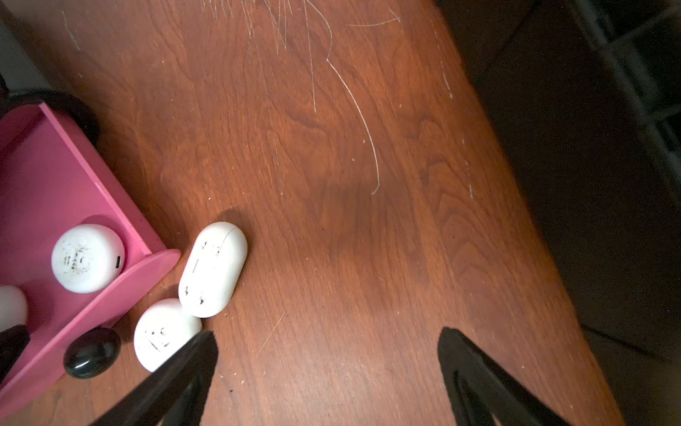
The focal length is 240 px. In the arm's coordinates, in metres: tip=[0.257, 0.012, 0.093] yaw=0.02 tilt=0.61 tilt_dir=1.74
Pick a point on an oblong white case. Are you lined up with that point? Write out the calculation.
Oblong white case: at (212, 269)
Where the gripper would land if it went straight down: (344, 299)
Offset right in the image ≈ -0.093 m
Offset up in the image ≈ 0.020 m
Image right, in the arm's axes = (cos(yaw), sin(yaw)) = (cos(0.02), sin(0.02)) = (1.000, 0.020)
Image up, in the arm's axes = (-sin(yaw), cos(yaw)) = (-0.020, 1.000)
Move = offset right · image right + offset up · image up = -0.093 · (1.000, 0.020) + 0.020 · (-0.020, 1.000) = (-0.093, 0.018) m
Target = tip + move = (0.257, 0.012) + (-0.093, 0.018) = (0.164, 0.030) m
Length of the move = √((-0.093)² + 0.018²) = 0.095 m
Lined up (within 0.02 m)? 0.095 ≥ 0.02, so no
